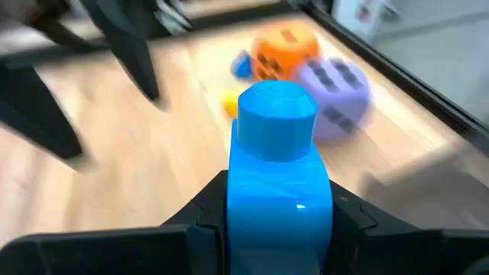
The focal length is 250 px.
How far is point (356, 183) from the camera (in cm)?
28.4
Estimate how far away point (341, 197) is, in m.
0.078
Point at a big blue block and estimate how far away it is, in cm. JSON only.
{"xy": [279, 221], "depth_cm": 7.4}
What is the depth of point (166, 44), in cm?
51.3
